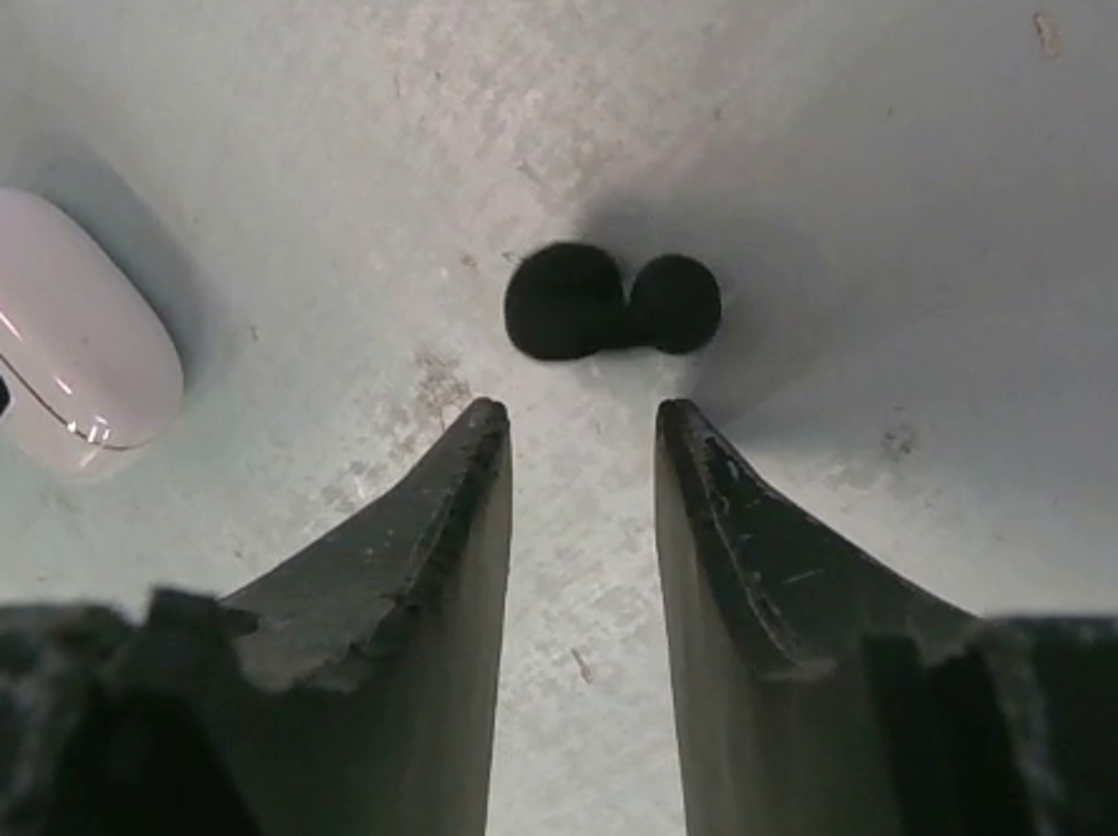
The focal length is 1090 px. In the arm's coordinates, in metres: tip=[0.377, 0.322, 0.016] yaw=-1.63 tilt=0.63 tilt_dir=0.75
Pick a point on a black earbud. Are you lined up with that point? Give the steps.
Black earbud: at (571, 317)
Spot straight below the gripper: (603, 391)
Gap right in the image ≈ 0.000 m
Gap up in the image ≈ 0.016 m
Image right, in the arm's axes = (cos(yaw), sin(yaw)) = (cos(-1.63), sin(-1.63)) = (-0.059, -0.998)
Image up, in the arm's axes = (-sin(yaw), cos(yaw)) = (0.998, -0.059)
Move = gap right × image right + gap up × image up = 0.000 × (-0.059, -0.998) + 0.016 × (0.998, -0.059) = (0.016, -0.001) m
New position = tip + move = (0.377, 0.322) + (0.016, -0.001) = (0.393, 0.321) m
Length of the move = √(0.016² + (-0.001)²) = 0.016 m
Lined up (within 0.02 m)? 0.016 < 0.02, so yes
